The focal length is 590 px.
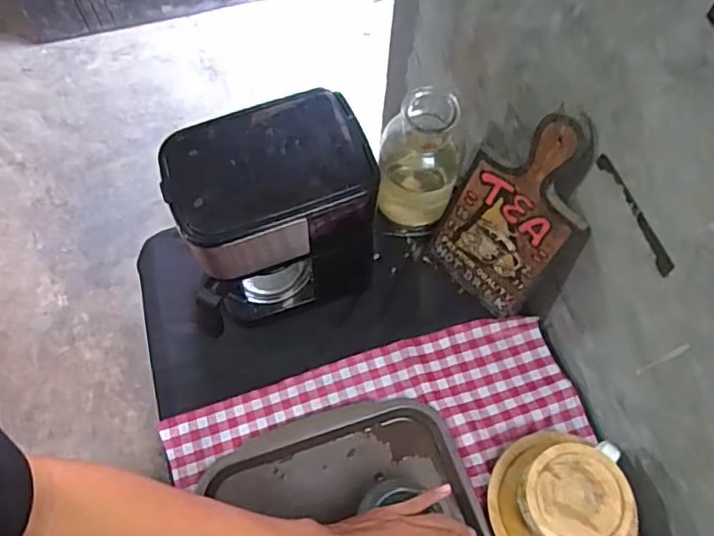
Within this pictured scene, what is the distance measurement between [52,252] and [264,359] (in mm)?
1119

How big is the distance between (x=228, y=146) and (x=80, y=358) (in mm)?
1121

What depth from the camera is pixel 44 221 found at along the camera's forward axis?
1.641m

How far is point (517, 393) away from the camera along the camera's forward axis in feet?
2.421

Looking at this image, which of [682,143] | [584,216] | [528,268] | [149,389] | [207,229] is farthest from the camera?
[149,389]

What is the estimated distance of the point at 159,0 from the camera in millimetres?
1883

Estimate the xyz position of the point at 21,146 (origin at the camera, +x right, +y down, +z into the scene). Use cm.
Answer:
(-98.8, -35.8, 171.3)

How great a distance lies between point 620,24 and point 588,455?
404mm

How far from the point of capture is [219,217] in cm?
54.3

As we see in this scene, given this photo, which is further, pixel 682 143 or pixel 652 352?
pixel 652 352

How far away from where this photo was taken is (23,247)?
158.8 centimetres

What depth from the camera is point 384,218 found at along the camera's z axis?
2.711ft

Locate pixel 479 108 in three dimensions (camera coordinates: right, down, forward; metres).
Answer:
(0.160, -0.209, 0.785)

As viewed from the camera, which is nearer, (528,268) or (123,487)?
(123,487)

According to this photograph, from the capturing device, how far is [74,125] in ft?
5.718

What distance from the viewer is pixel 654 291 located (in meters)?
0.556

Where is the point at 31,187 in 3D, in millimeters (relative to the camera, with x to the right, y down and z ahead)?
(-934, -231, 1671)

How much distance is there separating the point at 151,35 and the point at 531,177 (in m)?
1.664

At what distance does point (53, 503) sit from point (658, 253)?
0.515 meters

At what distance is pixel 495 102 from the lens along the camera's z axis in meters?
0.736

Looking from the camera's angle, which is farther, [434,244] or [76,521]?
[434,244]

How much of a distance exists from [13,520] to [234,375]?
41.8 cm

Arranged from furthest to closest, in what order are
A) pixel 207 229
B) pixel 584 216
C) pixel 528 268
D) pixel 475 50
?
pixel 475 50 → pixel 528 268 → pixel 584 216 → pixel 207 229
